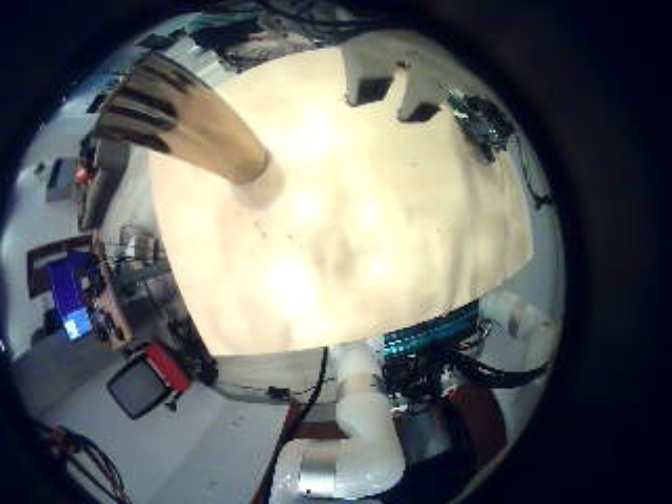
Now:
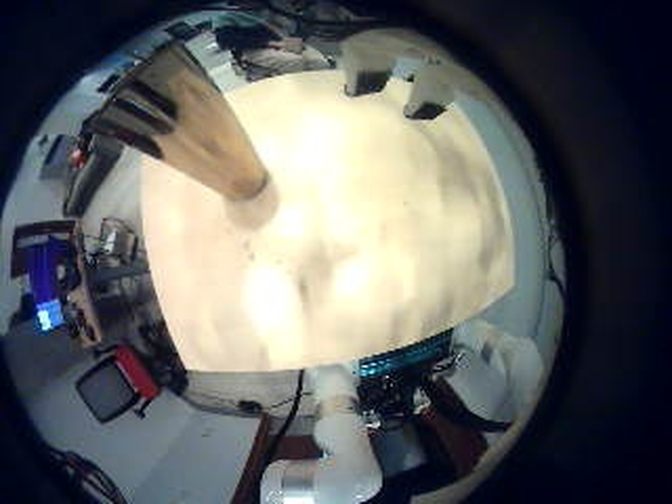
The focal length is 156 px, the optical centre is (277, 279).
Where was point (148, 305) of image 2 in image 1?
[173, 302]
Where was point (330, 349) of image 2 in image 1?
[352, 325]
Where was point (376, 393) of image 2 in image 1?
[402, 375]
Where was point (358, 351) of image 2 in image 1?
[381, 323]
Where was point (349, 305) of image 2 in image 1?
[368, 276]
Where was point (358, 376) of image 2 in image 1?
[382, 356]
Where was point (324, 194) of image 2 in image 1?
[328, 164]
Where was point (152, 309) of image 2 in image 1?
[178, 306]
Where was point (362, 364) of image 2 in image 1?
[386, 341]
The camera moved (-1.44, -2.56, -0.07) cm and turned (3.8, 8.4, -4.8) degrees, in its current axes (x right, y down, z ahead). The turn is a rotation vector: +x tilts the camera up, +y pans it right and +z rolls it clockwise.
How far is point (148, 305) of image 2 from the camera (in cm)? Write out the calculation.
Same point in image 1: (173, 302)
Lens distortion: too large to triangulate
Depth by eye ≈ 130.5 cm
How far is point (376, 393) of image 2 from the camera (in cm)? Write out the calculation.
Same point in image 1: (402, 375)
Lens distortion: too large to triangulate
Depth by eye ≈ 36.8 cm
